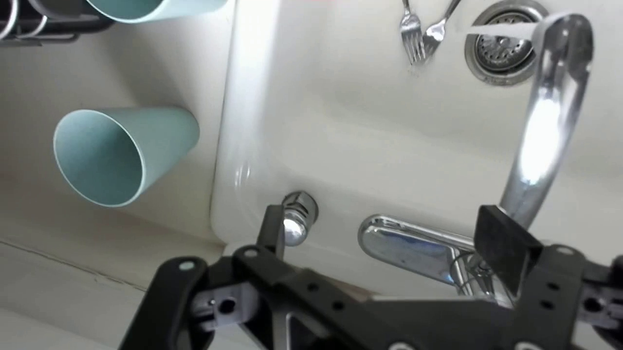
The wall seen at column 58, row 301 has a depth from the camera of 44.7 cm.
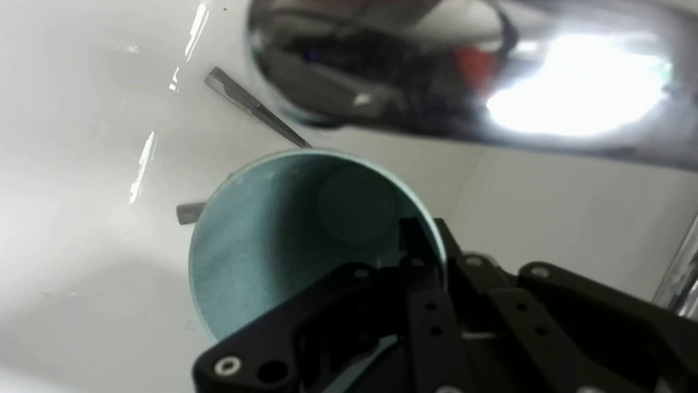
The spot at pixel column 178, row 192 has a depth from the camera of 40.0 cm.
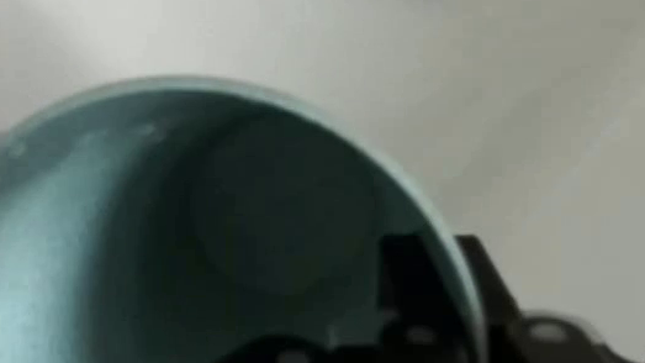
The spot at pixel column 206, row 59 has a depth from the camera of 42.5 cm.
